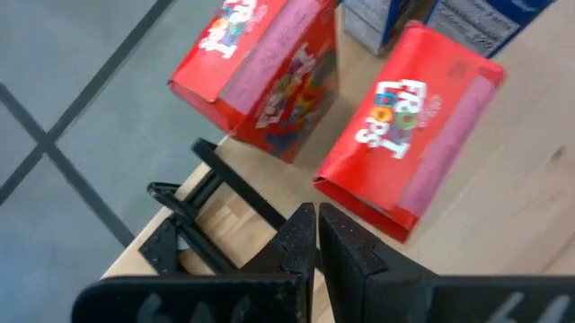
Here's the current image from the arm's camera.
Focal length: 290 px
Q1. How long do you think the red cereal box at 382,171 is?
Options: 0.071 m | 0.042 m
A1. 0.071 m

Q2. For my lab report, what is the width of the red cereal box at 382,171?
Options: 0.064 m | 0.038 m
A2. 0.038 m

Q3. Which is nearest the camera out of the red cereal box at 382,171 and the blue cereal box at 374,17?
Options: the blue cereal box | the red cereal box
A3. the red cereal box

